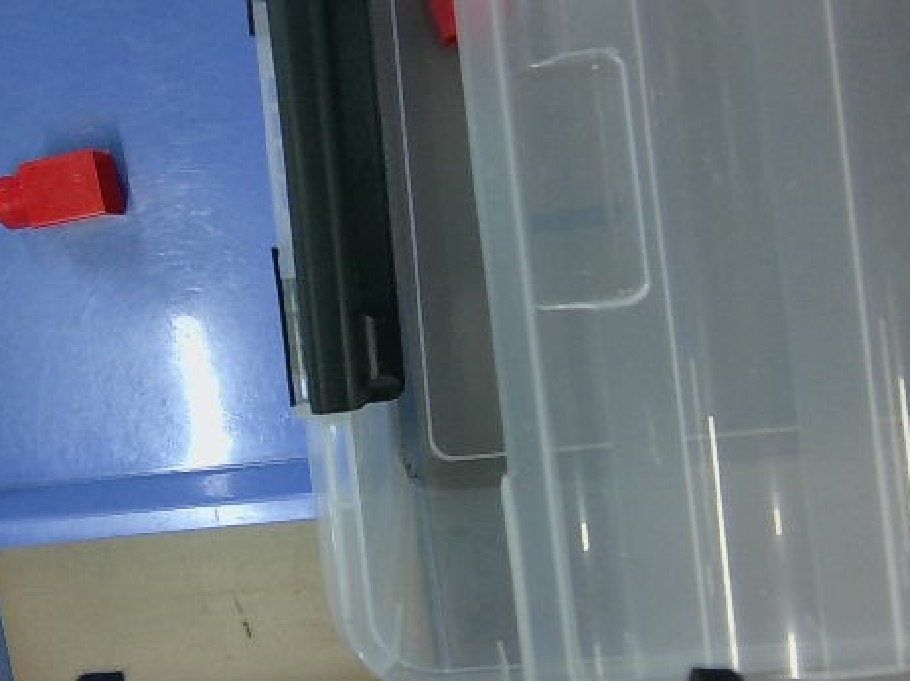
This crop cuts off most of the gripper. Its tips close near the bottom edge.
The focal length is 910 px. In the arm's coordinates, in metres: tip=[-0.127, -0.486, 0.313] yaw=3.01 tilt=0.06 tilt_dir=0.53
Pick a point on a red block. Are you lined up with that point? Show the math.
Red block: pixel (68, 188)
Where the gripper would land: (393, 378)
Offset right in the picture ≈ -0.155 m
Offset up in the picture ≈ 0.097 m
Picture right, in the arm's axes = (cos(yaw), sin(yaw)) = (cos(3.01), sin(3.01)) = (-0.991, 0.131)
Picture up, in the arm's axes = (-sin(yaw), cos(yaw)) = (-0.131, -0.991)
Move = offset right × picture right + offset up × picture up = -0.155 × (-0.991, 0.131) + 0.097 × (-0.131, -0.991) = (0.141, -0.116) m
Goal = tip + move = (-0.127, -0.486) + (0.141, -0.116) = (0.014, -0.602) m
Distance to move = √(0.141² + (-0.116)²) = 0.183 m
Lined up (within 0.02 m)? 0.183 ≥ 0.02, so no
